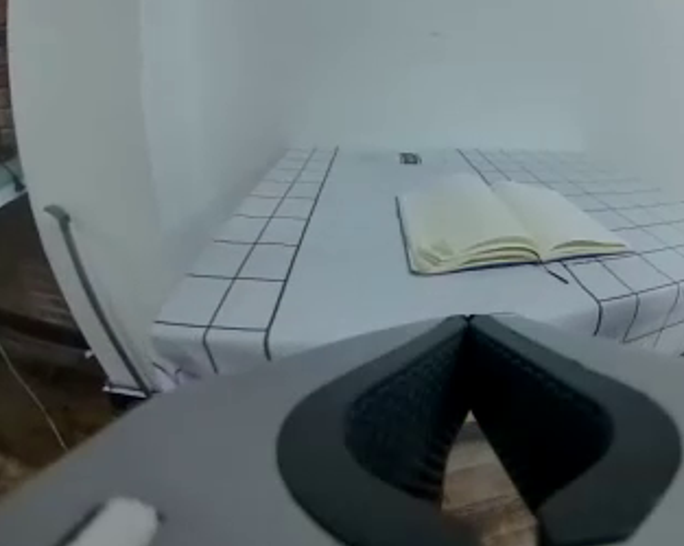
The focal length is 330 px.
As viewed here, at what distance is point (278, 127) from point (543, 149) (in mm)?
689

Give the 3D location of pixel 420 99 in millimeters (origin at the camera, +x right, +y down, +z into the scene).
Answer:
(164, -399, 683)

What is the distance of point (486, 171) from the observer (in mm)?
594

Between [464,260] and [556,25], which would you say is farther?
[556,25]

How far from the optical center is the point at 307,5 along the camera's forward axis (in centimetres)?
58.8

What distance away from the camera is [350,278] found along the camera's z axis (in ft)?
1.142

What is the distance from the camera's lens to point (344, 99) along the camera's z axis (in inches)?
27.69

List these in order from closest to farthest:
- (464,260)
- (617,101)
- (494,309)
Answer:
(494,309), (464,260), (617,101)

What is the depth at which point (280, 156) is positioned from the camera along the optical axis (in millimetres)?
797

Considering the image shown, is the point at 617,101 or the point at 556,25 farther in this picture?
the point at 617,101

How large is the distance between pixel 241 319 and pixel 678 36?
126.0 centimetres

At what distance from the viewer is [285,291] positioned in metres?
0.339

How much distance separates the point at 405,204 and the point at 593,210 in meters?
0.306

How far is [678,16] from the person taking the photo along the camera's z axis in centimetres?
41.1

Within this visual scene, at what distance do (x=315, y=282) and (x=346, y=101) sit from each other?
1.744ft

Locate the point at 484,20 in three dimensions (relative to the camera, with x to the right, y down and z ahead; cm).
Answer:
(28.8, -56.8, 55.2)

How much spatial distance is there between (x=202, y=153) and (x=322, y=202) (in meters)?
0.469

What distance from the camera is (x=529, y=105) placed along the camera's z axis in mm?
657

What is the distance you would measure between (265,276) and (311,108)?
51.9cm

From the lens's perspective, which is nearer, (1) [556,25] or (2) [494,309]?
(2) [494,309]

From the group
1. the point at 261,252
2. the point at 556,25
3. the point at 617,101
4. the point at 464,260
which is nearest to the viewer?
the point at 464,260

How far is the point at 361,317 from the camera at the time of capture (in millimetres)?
300

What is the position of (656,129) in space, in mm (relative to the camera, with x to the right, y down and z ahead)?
(955, -390, 638)
